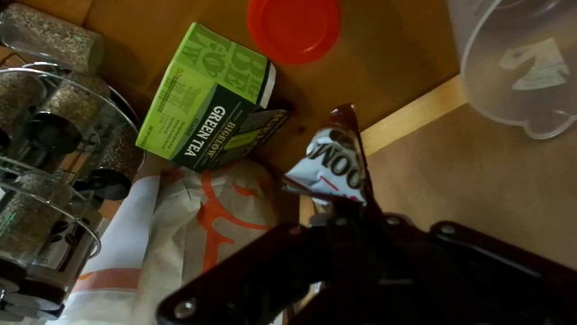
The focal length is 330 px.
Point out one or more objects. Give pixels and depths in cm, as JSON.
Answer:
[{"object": "paper bag", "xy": [180, 225], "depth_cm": 40.1}, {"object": "green tea box", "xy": [203, 97], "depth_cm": 32.3}]

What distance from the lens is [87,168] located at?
0.374 metres

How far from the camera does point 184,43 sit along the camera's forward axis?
312 millimetres

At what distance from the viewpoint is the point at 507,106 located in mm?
272

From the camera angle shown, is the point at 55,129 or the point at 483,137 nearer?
the point at 483,137

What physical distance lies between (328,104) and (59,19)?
29.6 cm

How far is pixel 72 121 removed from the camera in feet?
1.077

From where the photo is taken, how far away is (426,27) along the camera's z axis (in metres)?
0.321

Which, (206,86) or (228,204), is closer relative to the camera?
(206,86)

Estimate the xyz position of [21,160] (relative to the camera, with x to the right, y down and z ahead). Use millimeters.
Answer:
(-260, -3, 319)

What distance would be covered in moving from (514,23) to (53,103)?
43.0 cm

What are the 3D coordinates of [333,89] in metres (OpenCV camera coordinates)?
(0.049, -0.088, 0.387)

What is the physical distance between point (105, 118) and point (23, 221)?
0.132 metres

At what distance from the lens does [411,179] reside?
32.5cm

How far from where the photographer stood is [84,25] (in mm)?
346

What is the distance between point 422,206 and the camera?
30.5cm

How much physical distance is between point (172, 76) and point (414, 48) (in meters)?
0.242

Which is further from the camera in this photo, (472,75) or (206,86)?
(206,86)
